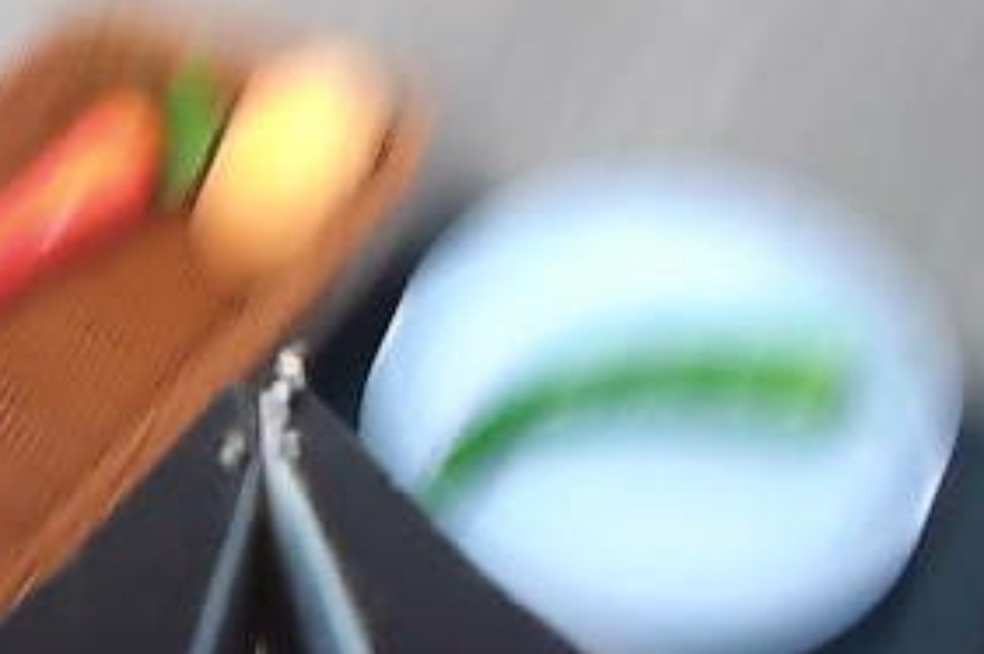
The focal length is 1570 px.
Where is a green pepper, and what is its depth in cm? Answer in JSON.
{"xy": [775, 389], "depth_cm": 55.2}
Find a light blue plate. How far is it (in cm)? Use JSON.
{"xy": [691, 547], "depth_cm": 53.8}
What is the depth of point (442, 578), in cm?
9.5
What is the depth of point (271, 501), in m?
0.11
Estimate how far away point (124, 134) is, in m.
0.67
